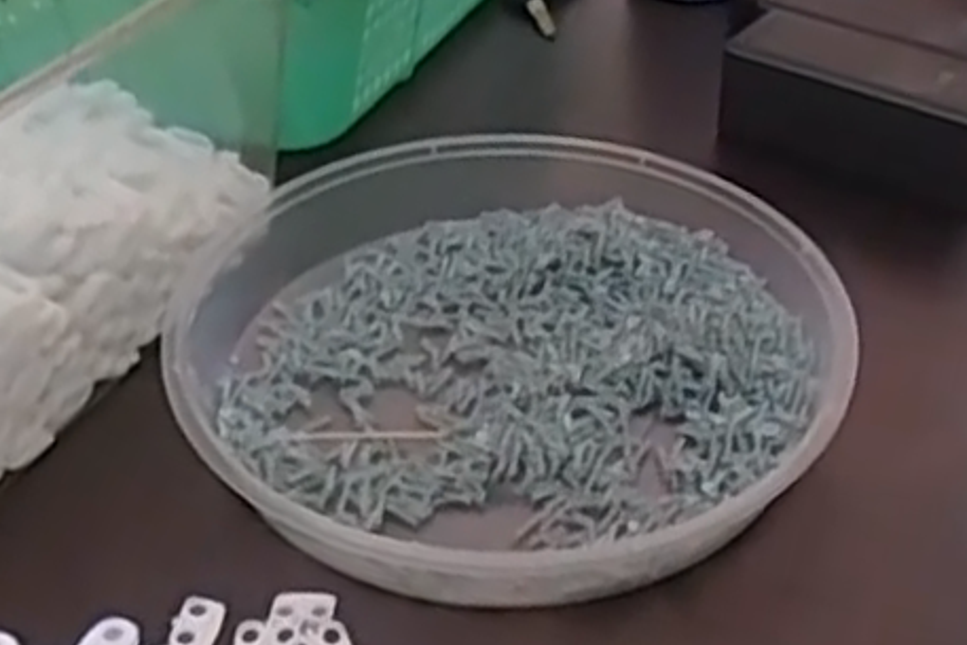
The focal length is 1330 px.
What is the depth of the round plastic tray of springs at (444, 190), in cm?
47.7
